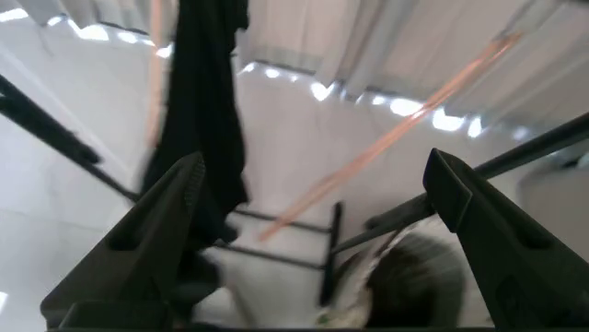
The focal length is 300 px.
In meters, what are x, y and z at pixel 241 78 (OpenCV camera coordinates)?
(-0.231, -0.404, 1.406)

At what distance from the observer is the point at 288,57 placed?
1.379m

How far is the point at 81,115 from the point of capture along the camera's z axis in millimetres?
1245

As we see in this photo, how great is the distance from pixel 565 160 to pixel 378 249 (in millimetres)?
1141

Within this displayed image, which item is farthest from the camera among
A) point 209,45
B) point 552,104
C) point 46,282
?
point 552,104

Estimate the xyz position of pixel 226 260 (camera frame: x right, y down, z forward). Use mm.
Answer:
(-240, 360, 1118)

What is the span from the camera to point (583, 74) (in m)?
1.114

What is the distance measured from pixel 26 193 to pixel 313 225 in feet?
3.612

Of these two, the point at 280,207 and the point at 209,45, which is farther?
the point at 280,207

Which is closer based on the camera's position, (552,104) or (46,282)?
(46,282)

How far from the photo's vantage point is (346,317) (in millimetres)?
665

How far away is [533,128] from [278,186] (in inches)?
51.65

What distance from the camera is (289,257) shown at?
45.28 inches

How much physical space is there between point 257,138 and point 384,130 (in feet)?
1.937

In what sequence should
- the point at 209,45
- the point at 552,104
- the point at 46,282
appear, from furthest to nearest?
the point at 552,104
the point at 46,282
the point at 209,45

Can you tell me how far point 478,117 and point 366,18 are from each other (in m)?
0.809

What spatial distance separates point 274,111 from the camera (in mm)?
1365

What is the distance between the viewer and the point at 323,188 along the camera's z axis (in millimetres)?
1264

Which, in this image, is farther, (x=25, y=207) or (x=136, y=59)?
(x=136, y=59)

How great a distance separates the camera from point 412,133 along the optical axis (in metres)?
1.400

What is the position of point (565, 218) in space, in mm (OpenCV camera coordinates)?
(1099, 215, 1163)

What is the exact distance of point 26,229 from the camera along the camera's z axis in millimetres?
1066

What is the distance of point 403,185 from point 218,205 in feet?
2.983
